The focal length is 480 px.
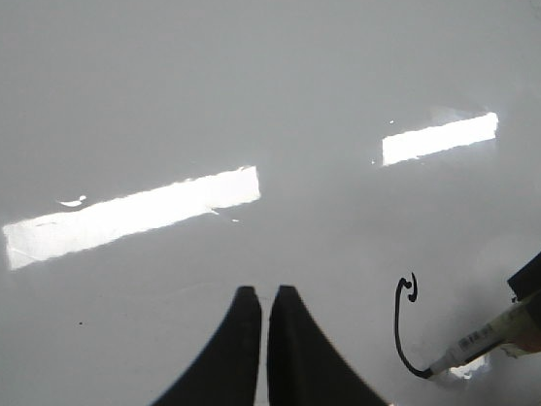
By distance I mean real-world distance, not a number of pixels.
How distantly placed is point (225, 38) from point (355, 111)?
126mm

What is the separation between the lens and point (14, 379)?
0.22m

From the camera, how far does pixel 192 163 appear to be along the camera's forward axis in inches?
12.34

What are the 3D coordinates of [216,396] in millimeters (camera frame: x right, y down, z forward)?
(-8, 28, 70)

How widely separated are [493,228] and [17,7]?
40.8cm

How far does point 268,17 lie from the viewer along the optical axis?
0.41 meters

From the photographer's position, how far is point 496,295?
39.1 cm

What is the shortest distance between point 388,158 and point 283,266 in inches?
6.06

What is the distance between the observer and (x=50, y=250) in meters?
0.25

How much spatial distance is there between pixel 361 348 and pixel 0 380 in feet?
0.66

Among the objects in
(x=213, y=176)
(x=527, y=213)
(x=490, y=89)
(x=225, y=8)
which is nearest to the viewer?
(x=213, y=176)

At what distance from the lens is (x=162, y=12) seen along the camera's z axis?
358mm

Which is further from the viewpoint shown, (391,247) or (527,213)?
(527,213)

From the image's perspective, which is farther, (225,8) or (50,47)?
(225,8)

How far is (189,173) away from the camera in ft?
1.01

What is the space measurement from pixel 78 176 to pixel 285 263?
0.448 ft

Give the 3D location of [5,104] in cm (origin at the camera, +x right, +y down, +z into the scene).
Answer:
(-15.2, -5.7, 27.4)

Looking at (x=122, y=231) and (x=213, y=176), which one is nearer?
(x=122, y=231)

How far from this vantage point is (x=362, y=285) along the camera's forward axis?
33.3 centimetres

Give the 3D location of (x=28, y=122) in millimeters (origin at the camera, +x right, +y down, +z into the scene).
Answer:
(-139, -46, 275)

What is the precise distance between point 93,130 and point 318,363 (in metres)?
0.25

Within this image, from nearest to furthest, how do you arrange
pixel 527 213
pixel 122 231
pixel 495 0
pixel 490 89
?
pixel 122 231 < pixel 527 213 < pixel 490 89 < pixel 495 0

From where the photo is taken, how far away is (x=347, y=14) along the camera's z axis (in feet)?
1.55
